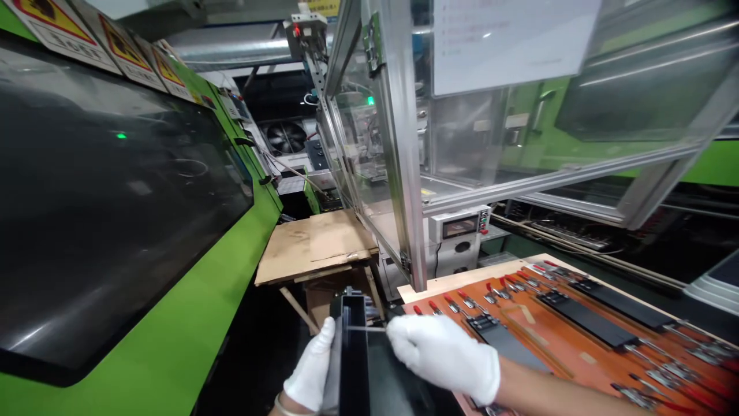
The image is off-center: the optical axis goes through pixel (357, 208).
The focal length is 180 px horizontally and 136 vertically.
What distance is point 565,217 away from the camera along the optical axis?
1.60 metres

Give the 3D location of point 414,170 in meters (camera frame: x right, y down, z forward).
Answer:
(0.084, -0.075, 0.269)

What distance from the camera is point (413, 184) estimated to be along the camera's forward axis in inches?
11.12

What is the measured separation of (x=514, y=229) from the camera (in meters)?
2.06

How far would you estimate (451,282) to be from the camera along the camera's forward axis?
2.844 feet

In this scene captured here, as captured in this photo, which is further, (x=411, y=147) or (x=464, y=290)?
(x=464, y=290)

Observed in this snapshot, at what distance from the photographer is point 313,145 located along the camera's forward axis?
160.02 inches

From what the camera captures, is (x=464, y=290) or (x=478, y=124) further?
(x=478, y=124)

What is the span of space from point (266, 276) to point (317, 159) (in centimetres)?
402.6

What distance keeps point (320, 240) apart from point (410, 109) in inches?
30.21

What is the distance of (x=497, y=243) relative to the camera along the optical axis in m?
1.50

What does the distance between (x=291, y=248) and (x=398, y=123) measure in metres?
0.79

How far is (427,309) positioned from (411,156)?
2.623 feet

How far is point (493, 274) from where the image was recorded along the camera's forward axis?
0.87m

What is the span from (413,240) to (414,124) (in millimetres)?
252

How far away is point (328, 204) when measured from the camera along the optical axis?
369.6 centimetres

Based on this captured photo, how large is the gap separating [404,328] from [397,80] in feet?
1.32

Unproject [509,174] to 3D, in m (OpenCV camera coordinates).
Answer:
(1.678, -0.506, 2.007)

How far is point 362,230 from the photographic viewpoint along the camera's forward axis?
0.90m

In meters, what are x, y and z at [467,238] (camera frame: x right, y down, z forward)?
(0.694, 0.247, 1.141)

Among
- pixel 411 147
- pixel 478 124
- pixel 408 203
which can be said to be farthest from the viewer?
pixel 478 124

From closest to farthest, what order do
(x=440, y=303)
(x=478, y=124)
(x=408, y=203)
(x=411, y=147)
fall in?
1. (x=411, y=147)
2. (x=408, y=203)
3. (x=440, y=303)
4. (x=478, y=124)
